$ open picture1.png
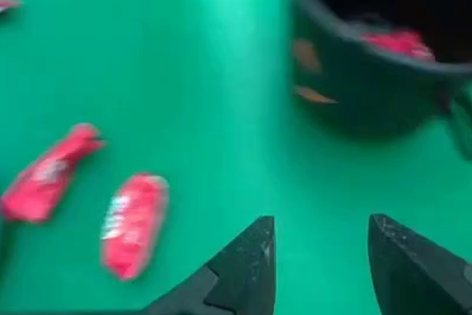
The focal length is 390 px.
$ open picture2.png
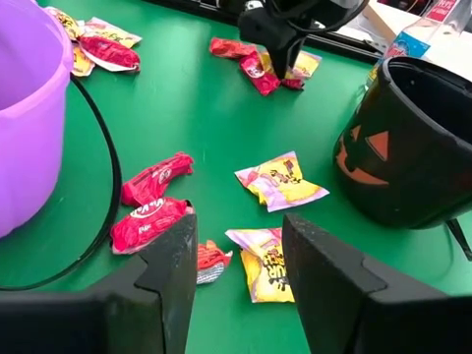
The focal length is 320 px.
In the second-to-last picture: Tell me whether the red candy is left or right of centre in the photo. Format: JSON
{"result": "left"}
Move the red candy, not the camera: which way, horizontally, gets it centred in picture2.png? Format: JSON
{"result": "right"}
